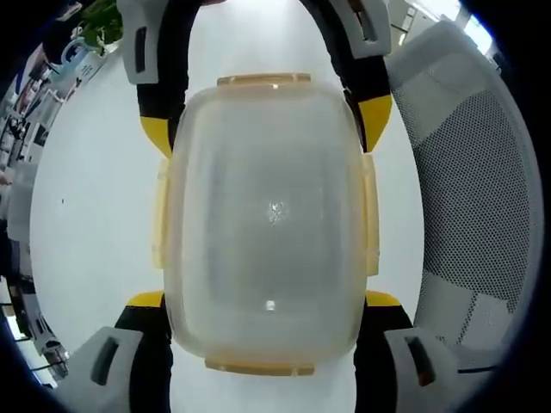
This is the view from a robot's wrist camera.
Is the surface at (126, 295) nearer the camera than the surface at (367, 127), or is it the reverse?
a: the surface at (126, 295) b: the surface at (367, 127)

b

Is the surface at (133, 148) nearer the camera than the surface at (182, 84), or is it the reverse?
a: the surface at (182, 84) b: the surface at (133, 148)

a

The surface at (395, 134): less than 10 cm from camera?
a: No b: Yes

a

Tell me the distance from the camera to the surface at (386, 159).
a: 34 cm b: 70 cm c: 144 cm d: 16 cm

d

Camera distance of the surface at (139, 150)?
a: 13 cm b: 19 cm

b

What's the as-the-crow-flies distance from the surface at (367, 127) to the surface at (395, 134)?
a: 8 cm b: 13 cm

b

